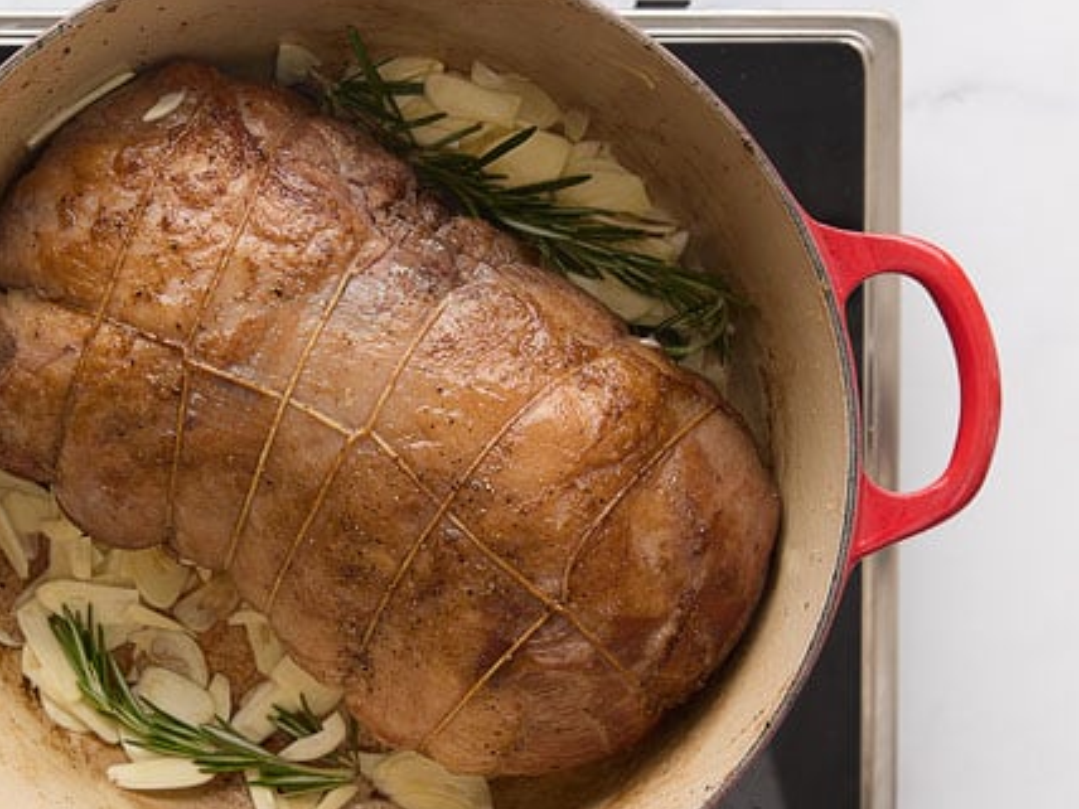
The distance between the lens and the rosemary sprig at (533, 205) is 94.3 cm.
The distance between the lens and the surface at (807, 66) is 94.6 cm.
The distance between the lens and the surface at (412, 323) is 89.4 cm.
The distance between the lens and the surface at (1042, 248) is 104.0 cm.
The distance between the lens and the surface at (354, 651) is 91.6 cm.
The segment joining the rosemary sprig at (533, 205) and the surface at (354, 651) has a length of 14.6 cm.
